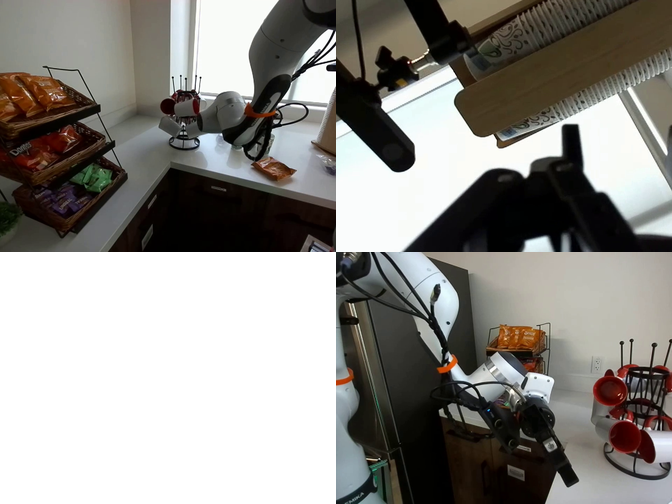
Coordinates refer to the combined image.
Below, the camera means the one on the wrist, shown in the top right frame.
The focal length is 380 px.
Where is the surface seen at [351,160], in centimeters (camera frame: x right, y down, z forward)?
(-72.9, 16.4, 197.5)

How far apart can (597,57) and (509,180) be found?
1.802 feet

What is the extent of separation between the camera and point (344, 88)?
1.274 feet

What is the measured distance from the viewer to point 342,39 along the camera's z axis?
2273 millimetres

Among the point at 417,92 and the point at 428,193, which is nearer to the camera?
the point at 428,193

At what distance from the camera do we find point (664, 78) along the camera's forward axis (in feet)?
4.005

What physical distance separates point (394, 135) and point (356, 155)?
1.665m

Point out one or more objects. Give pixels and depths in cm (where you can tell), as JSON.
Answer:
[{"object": "bright window", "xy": [345, 201]}, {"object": "wooden cup holder", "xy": [581, 59], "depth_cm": 63.1}]

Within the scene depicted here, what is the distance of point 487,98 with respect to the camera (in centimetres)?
66.3

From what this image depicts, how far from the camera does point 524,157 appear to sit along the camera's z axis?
59.23 inches

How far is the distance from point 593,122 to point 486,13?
0.799 m

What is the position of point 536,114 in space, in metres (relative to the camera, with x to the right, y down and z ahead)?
(0.058, -0.020, 0.674)

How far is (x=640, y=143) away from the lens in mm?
1312

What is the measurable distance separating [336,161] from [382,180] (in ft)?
1.119

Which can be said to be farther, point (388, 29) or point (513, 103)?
point (388, 29)

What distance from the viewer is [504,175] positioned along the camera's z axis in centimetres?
11.8

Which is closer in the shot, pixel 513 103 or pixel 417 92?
pixel 513 103

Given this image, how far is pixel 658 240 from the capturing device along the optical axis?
3.63 inches
